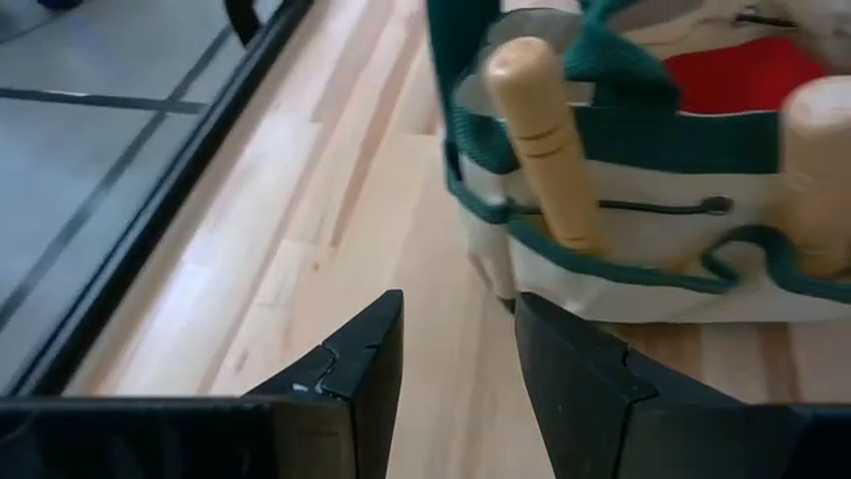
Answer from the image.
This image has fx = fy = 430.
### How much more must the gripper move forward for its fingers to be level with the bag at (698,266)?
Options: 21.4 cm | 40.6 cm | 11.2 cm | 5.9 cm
5.9 cm

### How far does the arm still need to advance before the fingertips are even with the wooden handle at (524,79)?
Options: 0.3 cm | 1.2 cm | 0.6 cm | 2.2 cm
2.2 cm

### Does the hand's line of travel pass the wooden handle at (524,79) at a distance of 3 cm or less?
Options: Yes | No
No

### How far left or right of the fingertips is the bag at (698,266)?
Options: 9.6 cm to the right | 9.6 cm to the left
9.6 cm to the right

